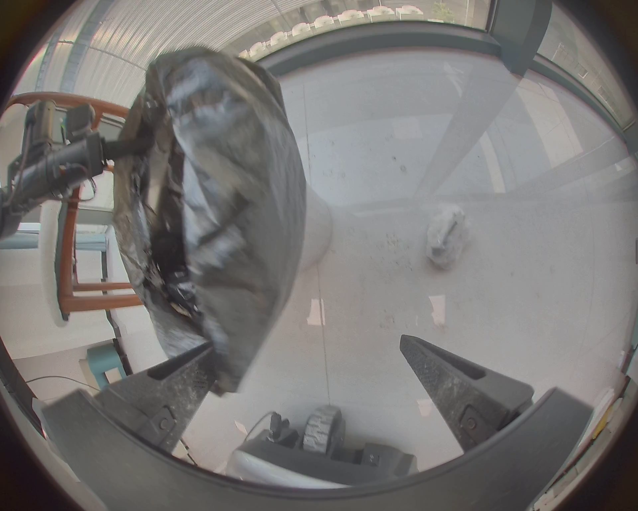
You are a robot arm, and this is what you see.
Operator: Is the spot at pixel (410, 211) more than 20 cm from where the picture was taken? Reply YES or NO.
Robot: YES
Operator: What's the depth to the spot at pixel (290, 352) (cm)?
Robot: Its depth is about 39 cm.
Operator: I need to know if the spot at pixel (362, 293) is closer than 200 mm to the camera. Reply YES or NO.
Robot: NO
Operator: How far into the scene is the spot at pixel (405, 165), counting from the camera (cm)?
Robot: The spot at pixel (405, 165) sits about 30 cm away.
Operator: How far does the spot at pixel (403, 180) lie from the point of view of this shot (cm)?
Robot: Depth: 30 cm.
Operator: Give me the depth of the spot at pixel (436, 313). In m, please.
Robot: Estimated at 0.28 m.
